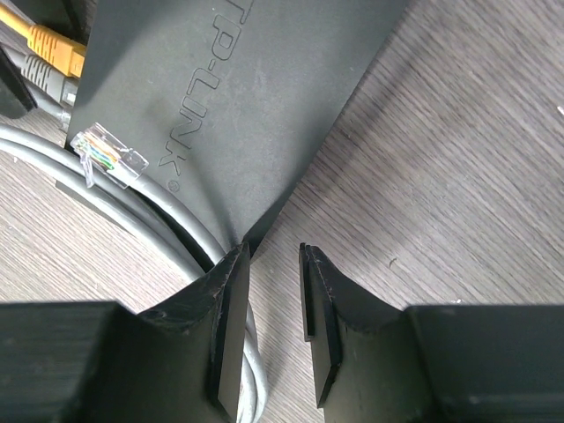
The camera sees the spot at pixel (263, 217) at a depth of 152 millimeters.
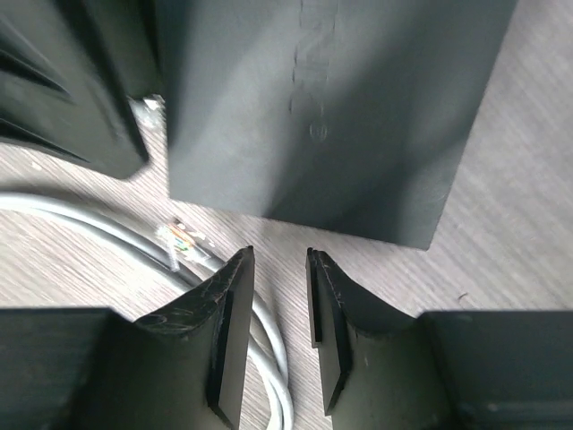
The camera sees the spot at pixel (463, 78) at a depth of 97 millimeters.
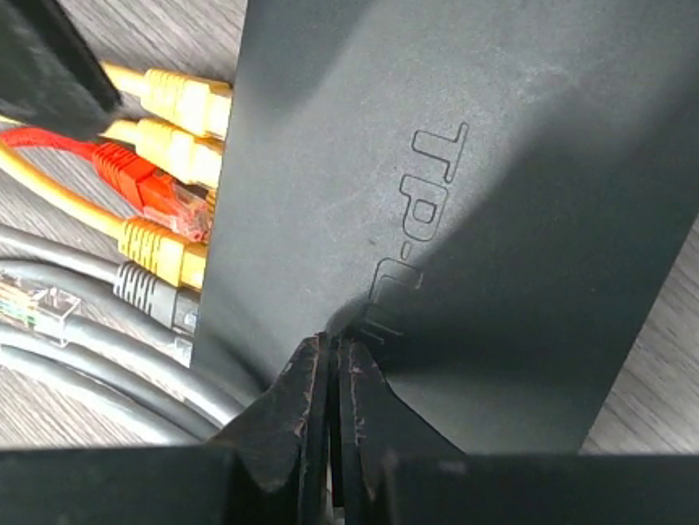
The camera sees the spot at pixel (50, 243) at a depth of 211 millimeters.
